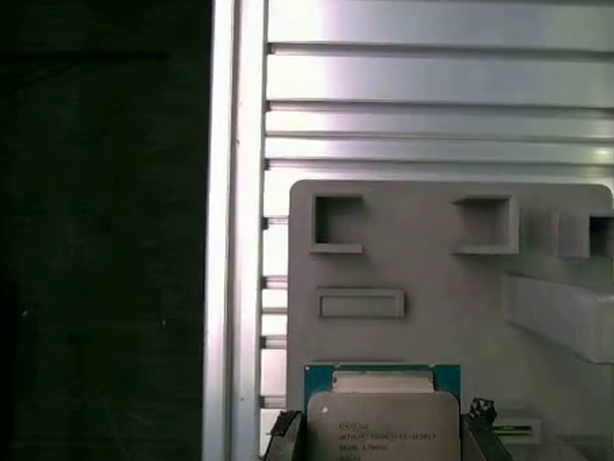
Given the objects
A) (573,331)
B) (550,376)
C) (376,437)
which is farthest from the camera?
(550,376)

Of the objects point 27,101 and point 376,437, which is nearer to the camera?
point 376,437

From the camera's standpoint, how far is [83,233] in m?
1.239

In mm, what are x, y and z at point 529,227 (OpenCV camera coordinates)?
(149, -2, 351)

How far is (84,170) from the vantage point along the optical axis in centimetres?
124.2

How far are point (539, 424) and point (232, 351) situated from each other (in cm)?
20.4

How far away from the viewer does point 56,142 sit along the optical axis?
1.247 metres

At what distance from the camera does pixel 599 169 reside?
0.354 meters

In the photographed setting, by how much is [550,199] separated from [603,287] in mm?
69

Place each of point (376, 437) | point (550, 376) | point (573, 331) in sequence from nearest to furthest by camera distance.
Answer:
point (376, 437) < point (573, 331) < point (550, 376)

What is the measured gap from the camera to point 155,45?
1.229 metres

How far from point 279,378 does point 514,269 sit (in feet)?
0.567

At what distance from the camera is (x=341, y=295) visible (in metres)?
0.346

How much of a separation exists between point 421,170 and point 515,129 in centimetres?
7.1

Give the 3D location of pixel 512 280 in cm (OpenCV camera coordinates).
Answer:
(13.0, 3.2, 33.1)

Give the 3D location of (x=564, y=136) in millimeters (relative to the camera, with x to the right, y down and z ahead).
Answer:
(177, -65, 356)

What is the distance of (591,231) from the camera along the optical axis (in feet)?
1.114

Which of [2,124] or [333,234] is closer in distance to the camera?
[333,234]

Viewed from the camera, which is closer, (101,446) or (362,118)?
(362,118)

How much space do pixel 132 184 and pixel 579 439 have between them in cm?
108.2

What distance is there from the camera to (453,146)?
36.1 cm

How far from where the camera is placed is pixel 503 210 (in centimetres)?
32.6

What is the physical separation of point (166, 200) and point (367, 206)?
0.938 metres
